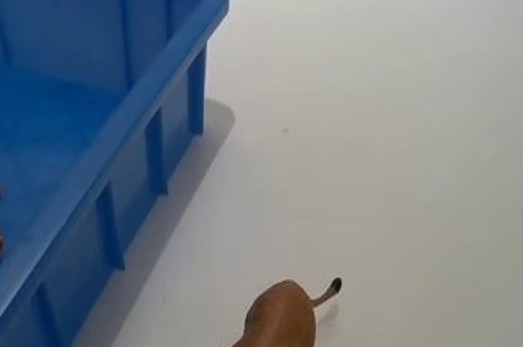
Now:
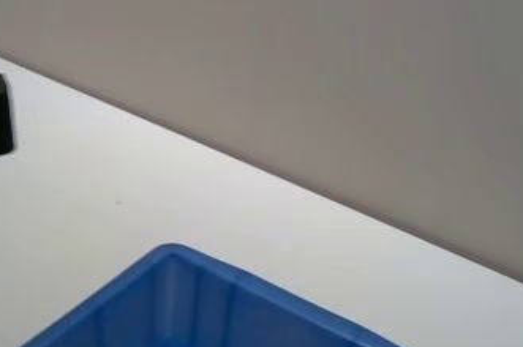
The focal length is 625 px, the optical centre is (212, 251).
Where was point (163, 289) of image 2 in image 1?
out of view
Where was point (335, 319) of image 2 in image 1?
out of view
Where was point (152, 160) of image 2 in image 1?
out of view
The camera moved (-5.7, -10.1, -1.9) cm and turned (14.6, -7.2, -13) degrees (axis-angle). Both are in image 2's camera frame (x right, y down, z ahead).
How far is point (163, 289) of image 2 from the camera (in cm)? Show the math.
Match in image 1: out of view, so can't triangulate
Depth by eye ≈ 37.6 cm
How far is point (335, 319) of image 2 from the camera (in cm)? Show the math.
Match in image 1: out of view, so can't triangulate
Depth by eye ≈ 33.5 cm
